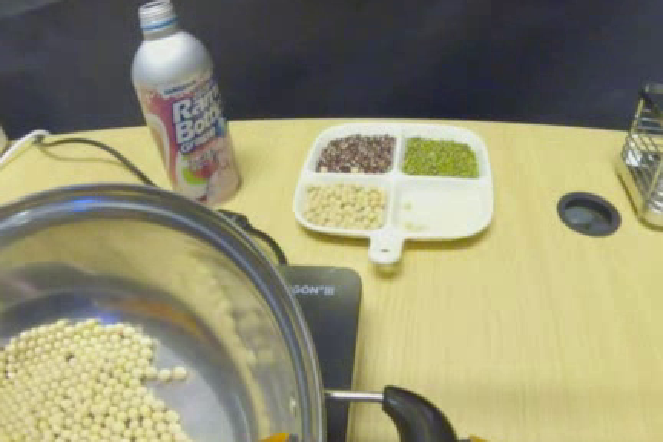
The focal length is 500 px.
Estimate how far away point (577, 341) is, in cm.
29.0
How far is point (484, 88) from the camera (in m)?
0.571
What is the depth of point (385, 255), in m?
0.337
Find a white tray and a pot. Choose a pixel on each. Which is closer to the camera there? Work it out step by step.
White tray: pixel (439, 204), depth ~ 37.9 cm
Pot: pixel (126, 253), depth ~ 21.6 cm
Compare the depths: 21.6 < 37.9
Closer: pot
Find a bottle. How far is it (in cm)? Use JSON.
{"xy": [174, 77], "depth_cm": 32.1}
